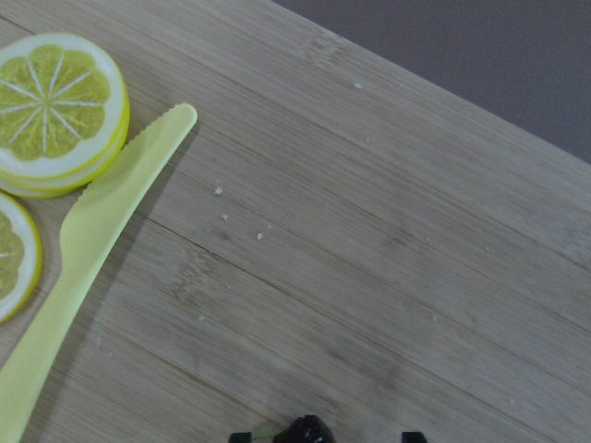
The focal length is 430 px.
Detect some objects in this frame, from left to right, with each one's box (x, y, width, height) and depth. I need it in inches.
yellow plastic knife: [0, 104, 197, 339], 6.9 in
yellow lemon slice: [0, 192, 42, 131], 6.8 in
yellow lemon slice: [0, 33, 129, 155], 6.7 in

